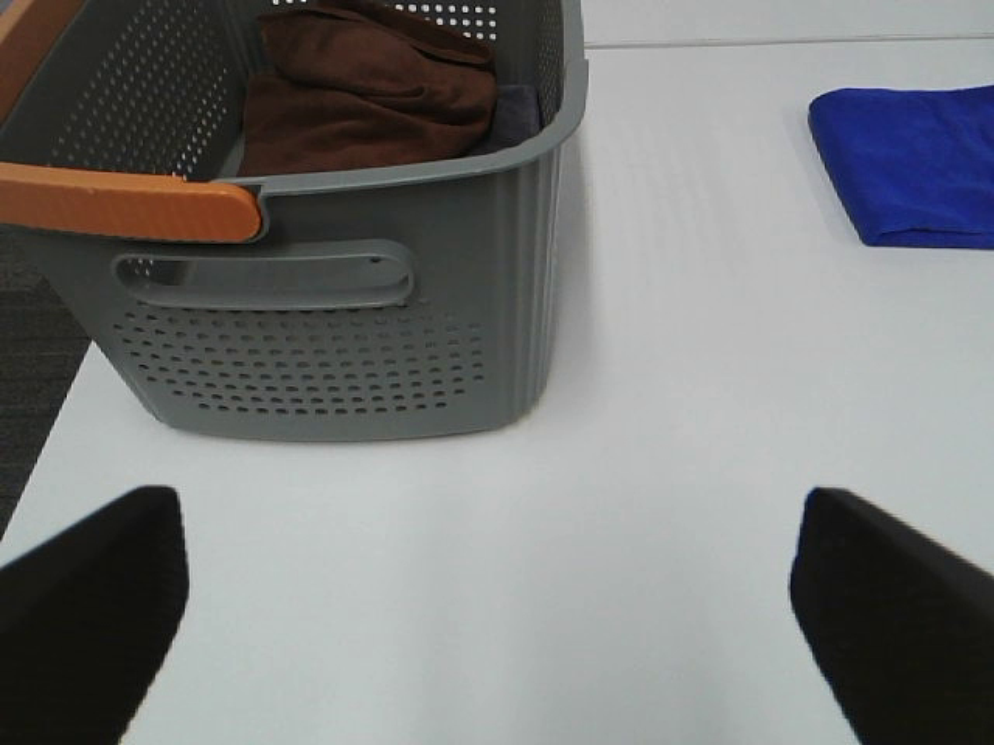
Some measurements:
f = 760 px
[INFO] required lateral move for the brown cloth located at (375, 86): left
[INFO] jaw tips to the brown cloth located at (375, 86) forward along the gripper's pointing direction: 17.1 in
